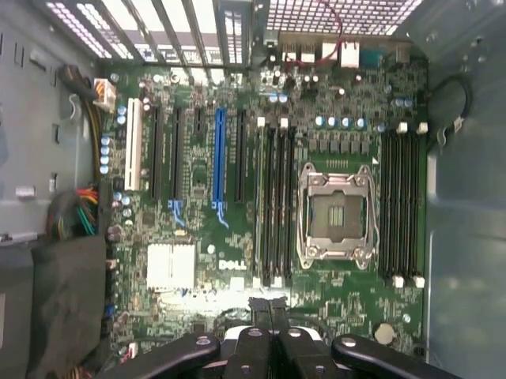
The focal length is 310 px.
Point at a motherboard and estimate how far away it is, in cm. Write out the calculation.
Position in the image: (267, 181)
Endpoints: (112, 200), (424, 204)
Apparent span = sqrt((424 - 112)**2 + (204 - 200)**2) = 312 px
Actual span ~ 30.4 cm
Distance = focal length * actual span / apparent span = 310 * 30.4 / 312 = 30.2 cm
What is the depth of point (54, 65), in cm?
23.7
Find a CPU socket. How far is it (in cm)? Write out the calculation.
Position in the image: (336, 216)
Endpoints: (337, 259), (338, 173)
Apparent span = sqrt((338 - 337)**2 + (259 - 173)**2) = 86 px
Actual span ~ 8.3 cm
Distance = focal length * actual span / apparent span = 310 * 8.3 / 86 = 29.9 cm
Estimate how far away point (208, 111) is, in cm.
30.5
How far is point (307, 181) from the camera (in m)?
0.30
